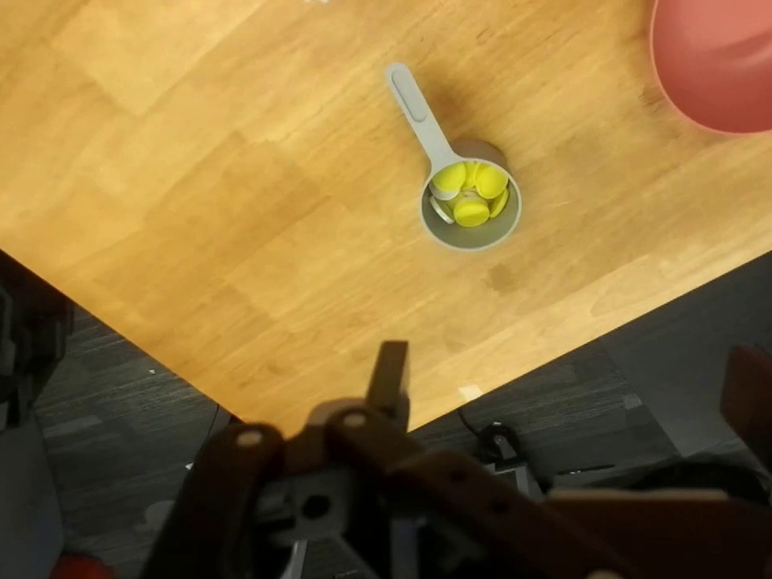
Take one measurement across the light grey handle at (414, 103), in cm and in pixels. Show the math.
Real span ≈ 8.4 cm
Endpoints: (394, 64), (446, 165)
Apparent span = √((446 − 394)² + (165 − 64)²) = 114 px
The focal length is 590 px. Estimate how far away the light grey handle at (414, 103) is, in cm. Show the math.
Distance = focal length × real span ÷ apparent span = 590 × 8.4 ÷ 114 = 43.5 cm
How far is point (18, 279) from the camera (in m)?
1.278
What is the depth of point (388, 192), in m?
0.546
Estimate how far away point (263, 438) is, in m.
0.107
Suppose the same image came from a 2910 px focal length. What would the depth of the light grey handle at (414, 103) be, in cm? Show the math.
Distance = focal length × real span ÷ apparent span = 2910 × 8.4 ÷ 114 = 214.4 cm
